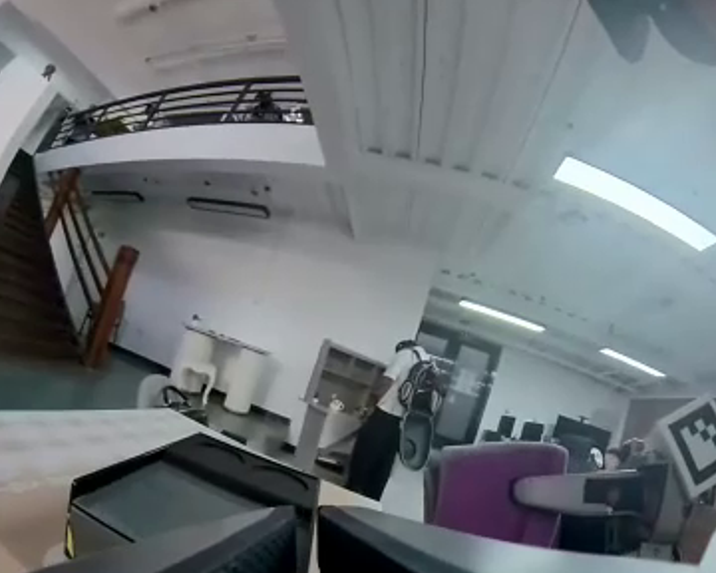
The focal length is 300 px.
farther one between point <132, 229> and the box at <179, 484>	point <132, 229>
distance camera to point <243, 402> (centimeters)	289
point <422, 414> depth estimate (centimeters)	220
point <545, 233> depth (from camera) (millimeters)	2798
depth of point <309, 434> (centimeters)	241
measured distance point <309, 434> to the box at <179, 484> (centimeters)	245
